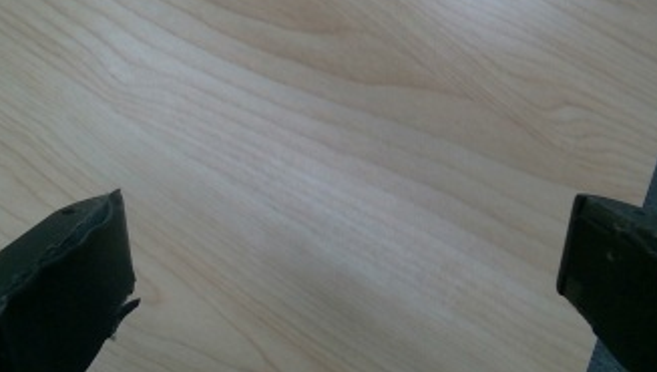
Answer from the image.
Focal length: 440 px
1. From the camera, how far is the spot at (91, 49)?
15.8 cm
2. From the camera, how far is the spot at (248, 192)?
15.7 cm
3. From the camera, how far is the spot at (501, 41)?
19.5 cm
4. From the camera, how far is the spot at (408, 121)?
17.7 cm
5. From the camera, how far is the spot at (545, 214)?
17.9 cm
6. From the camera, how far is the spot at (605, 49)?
20.6 cm
